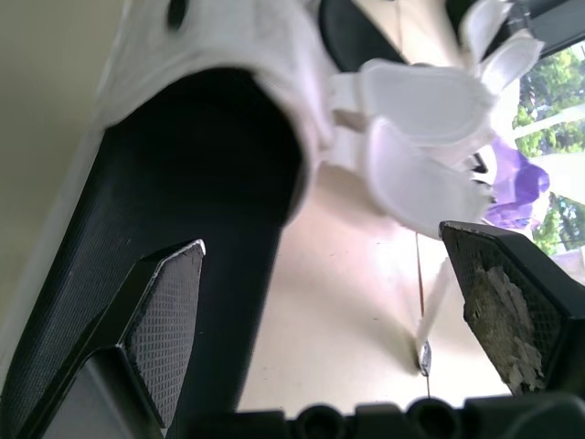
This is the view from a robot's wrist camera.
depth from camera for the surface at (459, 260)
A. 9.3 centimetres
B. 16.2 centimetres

A

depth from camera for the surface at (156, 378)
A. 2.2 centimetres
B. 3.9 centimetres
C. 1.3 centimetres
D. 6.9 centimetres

D

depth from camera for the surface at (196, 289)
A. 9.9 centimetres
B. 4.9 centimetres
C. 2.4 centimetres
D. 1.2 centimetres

A

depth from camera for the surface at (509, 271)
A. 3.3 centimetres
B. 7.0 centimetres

B

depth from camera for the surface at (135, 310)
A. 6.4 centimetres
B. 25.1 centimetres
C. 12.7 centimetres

A

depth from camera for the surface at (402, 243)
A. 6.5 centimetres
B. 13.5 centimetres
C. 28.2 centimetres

C

